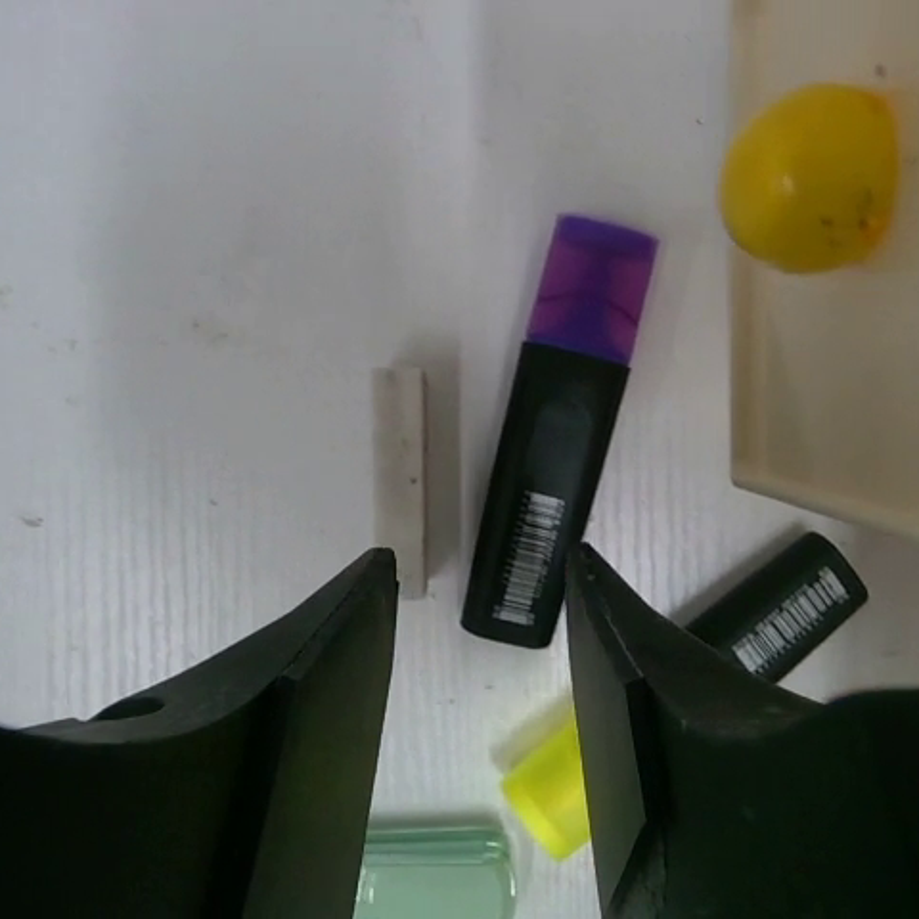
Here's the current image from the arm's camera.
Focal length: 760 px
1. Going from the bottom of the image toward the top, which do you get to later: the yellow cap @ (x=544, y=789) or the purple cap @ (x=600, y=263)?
the purple cap
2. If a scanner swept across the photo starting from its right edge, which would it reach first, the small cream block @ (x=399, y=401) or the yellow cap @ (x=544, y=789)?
the yellow cap
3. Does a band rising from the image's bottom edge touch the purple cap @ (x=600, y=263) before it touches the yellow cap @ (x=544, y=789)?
no
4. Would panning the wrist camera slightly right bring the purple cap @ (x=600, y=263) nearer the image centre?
yes
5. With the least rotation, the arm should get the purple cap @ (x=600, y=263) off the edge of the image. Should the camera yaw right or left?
left
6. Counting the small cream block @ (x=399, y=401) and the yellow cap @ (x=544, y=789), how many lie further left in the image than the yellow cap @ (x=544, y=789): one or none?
one
